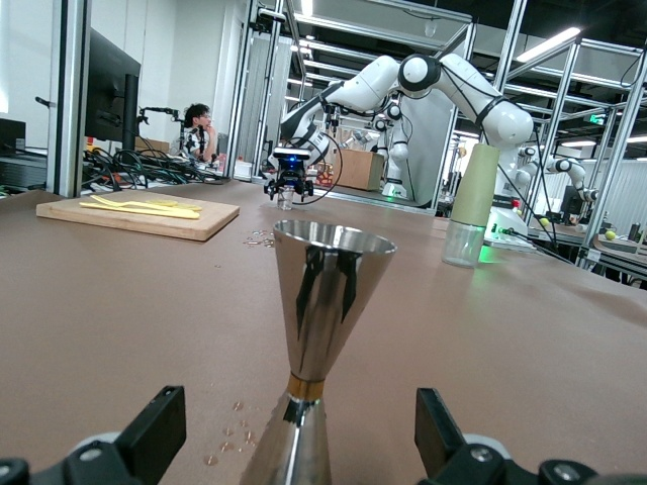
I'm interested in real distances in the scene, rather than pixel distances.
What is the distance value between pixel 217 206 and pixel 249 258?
34.2 centimetres

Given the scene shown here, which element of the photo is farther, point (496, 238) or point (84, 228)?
point (496, 238)

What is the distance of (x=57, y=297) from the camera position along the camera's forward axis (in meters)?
0.312

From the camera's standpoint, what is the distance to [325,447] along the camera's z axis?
0.158 metres

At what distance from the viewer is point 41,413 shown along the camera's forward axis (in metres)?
0.185

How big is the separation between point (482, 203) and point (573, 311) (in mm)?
256

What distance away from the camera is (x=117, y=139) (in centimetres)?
138.4

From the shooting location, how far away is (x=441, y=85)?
1.092 metres

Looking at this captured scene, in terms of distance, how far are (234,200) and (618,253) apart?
5.546ft

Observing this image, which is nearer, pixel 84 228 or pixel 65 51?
pixel 84 228

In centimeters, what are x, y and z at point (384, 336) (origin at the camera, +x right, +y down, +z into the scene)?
(5.2, 8.1, 35.4)

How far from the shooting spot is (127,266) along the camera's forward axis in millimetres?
416

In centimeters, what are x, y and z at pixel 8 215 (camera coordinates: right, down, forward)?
(-43.4, -4.3, 52.9)

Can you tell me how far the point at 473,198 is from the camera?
74.1cm

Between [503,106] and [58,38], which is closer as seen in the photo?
[58,38]

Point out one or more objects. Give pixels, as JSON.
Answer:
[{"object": "seated person", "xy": [196, 129]}]

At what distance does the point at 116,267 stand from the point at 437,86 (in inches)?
39.39

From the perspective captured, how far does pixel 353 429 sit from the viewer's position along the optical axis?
21.6 centimetres
